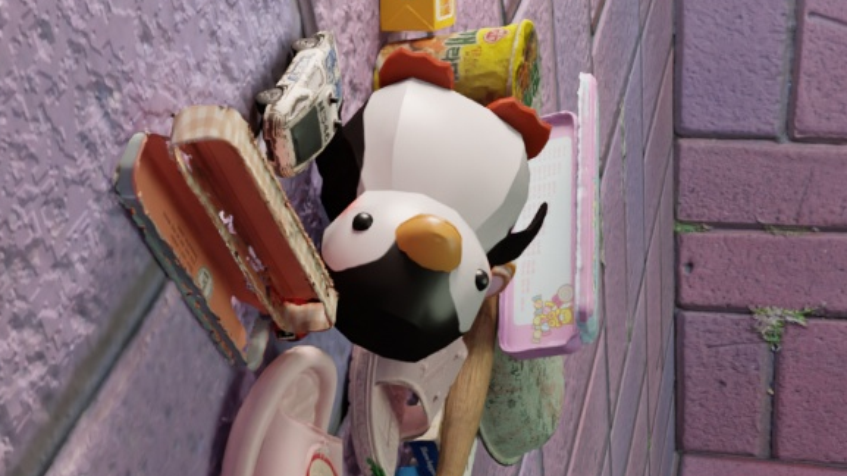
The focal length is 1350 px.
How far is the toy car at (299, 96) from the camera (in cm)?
78.6
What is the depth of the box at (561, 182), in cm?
109.5
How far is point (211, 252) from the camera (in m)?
0.656
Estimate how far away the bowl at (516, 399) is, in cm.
120.3
